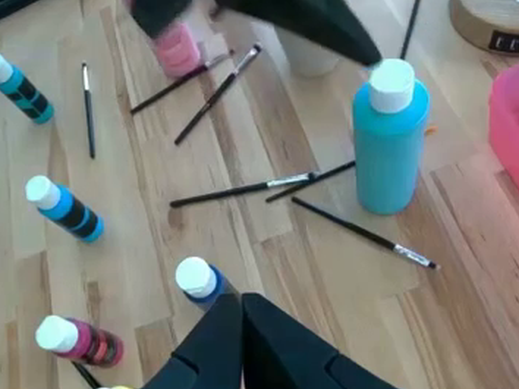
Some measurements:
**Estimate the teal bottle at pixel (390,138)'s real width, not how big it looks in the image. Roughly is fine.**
~2 inches

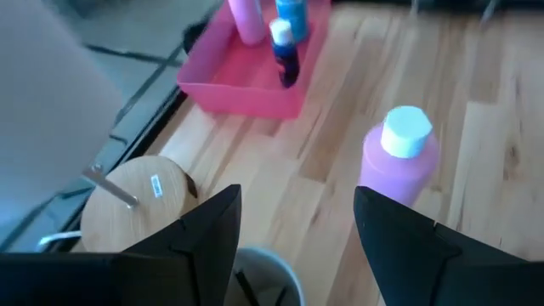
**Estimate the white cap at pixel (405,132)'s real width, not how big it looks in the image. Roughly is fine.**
~1 inch

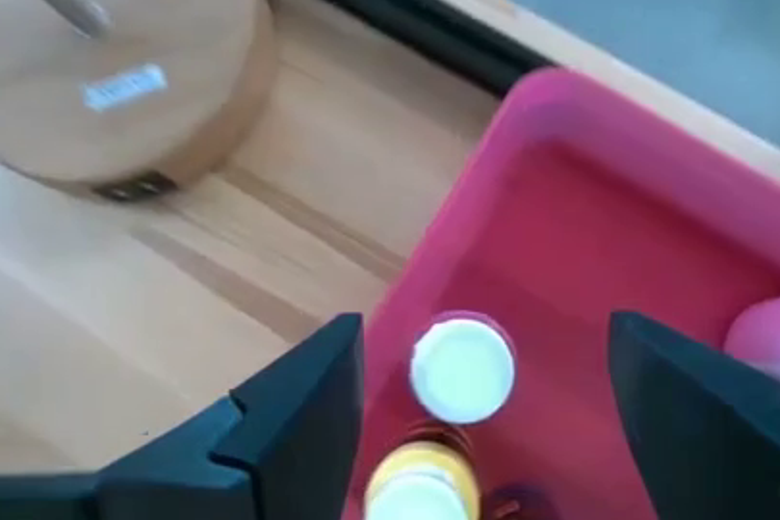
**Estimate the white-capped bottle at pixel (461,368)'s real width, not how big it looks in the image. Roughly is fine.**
~1 inch

